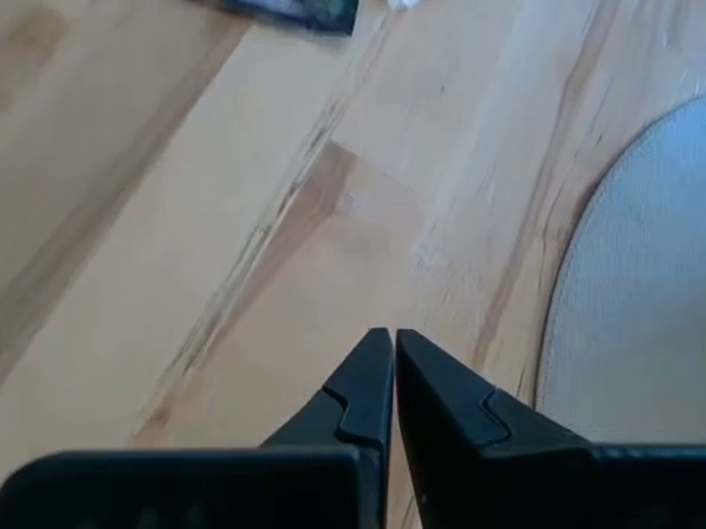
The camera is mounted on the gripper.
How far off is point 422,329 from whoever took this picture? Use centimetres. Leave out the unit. 16.7
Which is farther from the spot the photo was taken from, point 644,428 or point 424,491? point 644,428
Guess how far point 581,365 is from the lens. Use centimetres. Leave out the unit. 18.3
